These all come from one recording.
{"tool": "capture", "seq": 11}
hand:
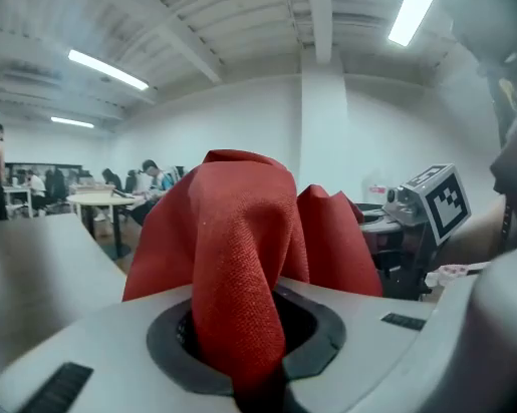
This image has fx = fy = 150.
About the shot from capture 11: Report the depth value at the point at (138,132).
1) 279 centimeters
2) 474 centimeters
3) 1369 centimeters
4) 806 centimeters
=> 1)
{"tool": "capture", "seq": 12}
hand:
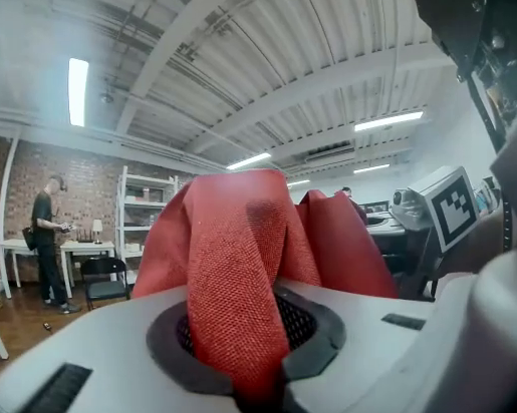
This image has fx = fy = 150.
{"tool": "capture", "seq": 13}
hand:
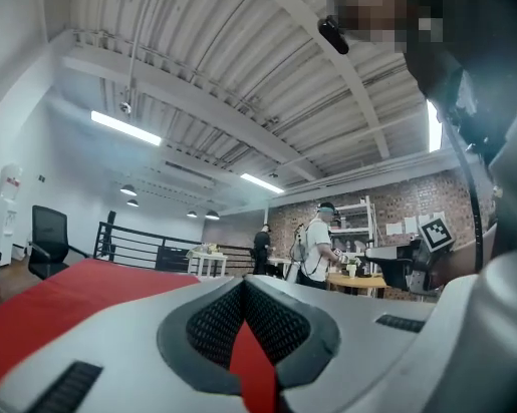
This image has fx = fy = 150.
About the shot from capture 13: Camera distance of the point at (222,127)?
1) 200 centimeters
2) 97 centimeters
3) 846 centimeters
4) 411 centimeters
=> 1)
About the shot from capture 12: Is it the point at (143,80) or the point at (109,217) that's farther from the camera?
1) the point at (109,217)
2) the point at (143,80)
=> 1)
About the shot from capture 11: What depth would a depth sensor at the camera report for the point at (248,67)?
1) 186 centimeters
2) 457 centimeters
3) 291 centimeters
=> 1)
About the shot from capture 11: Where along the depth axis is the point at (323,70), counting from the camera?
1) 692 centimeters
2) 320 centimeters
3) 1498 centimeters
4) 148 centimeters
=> 4)
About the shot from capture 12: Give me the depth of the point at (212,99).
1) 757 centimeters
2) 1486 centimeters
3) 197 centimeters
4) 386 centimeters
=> 3)
